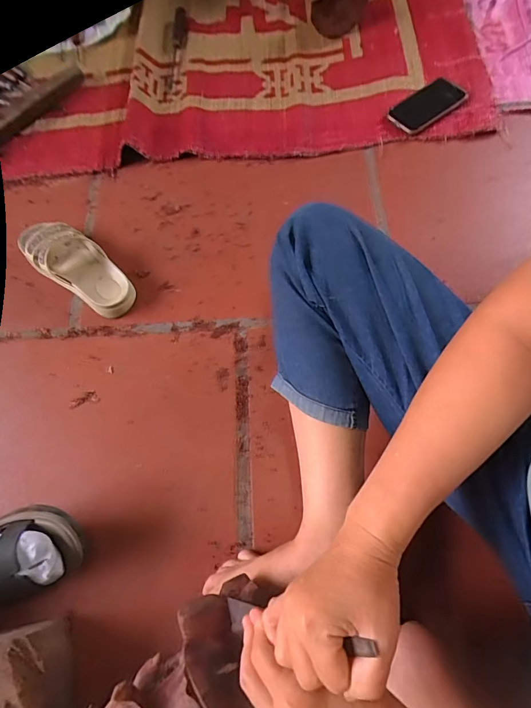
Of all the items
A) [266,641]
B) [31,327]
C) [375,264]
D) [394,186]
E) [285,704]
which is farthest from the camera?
[394,186]

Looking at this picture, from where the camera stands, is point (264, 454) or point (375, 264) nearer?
point (375, 264)

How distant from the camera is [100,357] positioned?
1.993 ft

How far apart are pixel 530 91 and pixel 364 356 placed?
2.440ft

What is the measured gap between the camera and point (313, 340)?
0.419 meters

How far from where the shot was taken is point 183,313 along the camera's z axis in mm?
640

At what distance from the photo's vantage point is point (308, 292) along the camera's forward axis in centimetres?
41.2

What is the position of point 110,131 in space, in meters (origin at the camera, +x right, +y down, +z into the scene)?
(-0.290, -0.416, 0.762)

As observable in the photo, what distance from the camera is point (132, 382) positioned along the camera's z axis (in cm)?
59.6

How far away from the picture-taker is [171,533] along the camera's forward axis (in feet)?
1.696

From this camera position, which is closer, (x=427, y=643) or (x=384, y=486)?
(x=384, y=486)

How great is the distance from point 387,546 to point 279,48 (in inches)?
37.02

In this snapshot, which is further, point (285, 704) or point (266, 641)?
point (266, 641)

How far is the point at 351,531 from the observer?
306mm

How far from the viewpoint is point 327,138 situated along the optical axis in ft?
2.514

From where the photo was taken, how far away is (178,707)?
33.8 cm

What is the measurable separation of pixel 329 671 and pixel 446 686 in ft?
0.660

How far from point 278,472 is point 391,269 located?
0.982ft

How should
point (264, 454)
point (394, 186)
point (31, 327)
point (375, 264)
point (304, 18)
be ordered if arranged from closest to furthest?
point (375, 264) → point (264, 454) → point (31, 327) → point (394, 186) → point (304, 18)

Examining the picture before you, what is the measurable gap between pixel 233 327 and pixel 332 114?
497 millimetres

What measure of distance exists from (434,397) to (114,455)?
42.2 cm

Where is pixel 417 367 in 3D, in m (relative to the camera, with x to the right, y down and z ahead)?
(0.145, 0.013, 0.390)

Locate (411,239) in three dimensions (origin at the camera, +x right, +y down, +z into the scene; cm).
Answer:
(23.9, -18.8, 66.9)
